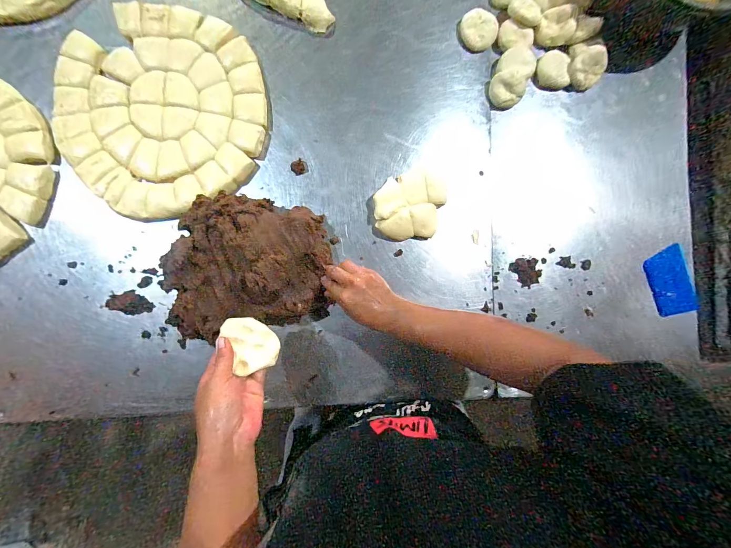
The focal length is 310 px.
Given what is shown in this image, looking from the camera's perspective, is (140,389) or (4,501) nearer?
(140,389)

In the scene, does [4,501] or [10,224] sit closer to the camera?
[10,224]

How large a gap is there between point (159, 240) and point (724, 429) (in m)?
0.71

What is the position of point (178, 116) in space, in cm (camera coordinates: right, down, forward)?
(-30.8, -25.8, 51.4)

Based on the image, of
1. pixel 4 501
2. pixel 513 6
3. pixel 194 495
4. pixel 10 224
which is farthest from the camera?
pixel 4 501

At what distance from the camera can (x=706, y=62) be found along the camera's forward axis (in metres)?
0.61

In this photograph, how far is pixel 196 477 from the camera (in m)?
0.33

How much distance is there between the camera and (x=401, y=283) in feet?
1.81

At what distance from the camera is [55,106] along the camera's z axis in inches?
19.54

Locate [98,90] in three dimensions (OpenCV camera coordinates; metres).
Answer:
(-0.431, -0.296, 0.504)

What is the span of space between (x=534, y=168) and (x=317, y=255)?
0.43 m

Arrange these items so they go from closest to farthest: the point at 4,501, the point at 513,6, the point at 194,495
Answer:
the point at 194,495
the point at 513,6
the point at 4,501

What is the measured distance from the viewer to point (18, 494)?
1.32 m

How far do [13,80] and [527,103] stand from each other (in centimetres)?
85.9

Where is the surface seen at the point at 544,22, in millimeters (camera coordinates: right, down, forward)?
(326, -457, 570)

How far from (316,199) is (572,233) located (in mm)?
469

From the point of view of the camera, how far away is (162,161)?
1.670 ft

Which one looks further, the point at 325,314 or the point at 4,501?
the point at 4,501

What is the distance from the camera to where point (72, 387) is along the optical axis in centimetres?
52.4

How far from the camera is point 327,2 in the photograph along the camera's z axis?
1.757ft

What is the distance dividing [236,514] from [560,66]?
828mm

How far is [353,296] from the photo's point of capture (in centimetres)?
46.4

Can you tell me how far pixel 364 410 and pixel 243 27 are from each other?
2.213 ft
